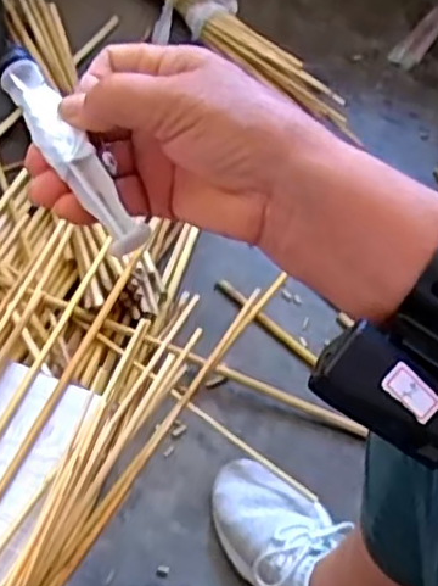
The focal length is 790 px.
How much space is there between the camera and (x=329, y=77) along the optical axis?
1.092m

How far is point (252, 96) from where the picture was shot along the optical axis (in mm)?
327

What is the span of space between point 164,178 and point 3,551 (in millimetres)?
261

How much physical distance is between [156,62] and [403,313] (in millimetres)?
152

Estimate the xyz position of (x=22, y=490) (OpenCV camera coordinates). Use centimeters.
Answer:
(-12.3, 12.4, 49.7)

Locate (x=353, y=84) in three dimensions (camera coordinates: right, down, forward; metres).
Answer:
(0.190, -0.294, 1.113)

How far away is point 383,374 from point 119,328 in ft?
1.929

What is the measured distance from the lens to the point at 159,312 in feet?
2.945

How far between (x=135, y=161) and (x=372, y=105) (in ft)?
2.606

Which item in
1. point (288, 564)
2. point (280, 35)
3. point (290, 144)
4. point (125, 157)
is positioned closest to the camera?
point (290, 144)

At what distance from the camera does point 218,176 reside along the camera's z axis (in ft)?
1.088

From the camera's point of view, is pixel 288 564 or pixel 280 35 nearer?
pixel 288 564

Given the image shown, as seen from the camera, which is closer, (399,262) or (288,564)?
(399,262)

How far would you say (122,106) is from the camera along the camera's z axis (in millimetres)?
329

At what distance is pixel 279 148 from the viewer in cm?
32.2

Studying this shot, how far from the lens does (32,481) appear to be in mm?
500

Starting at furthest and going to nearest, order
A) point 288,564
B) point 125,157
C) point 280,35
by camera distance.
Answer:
point 280,35, point 288,564, point 125,157

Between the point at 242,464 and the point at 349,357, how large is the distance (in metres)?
0.510

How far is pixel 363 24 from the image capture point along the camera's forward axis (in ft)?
3.886

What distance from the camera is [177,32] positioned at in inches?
45.22

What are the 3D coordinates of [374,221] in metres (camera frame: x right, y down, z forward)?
(0.064, -0.030, 0.326)

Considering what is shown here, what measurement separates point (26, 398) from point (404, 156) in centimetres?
70.4
